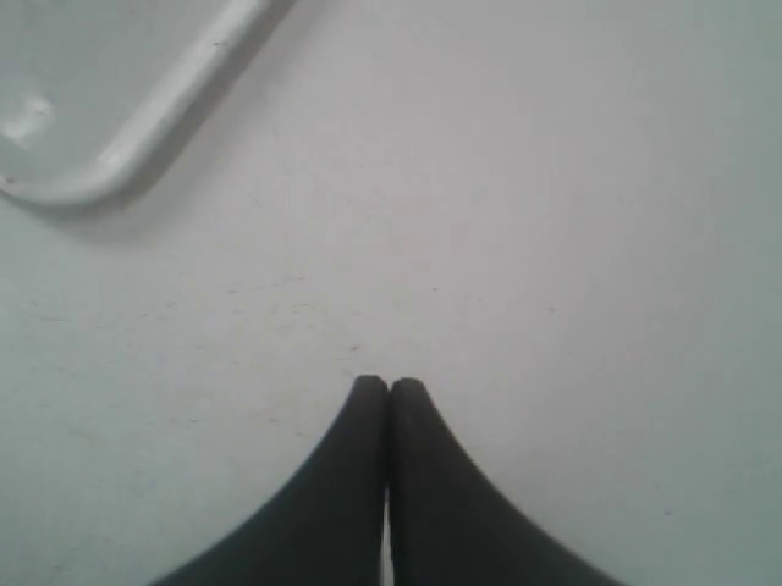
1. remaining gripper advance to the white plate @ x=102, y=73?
7.0 in.
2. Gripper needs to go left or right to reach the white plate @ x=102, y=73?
Left.
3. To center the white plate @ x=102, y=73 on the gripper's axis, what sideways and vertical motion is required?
4.8 in to the left, 2.3 in up.
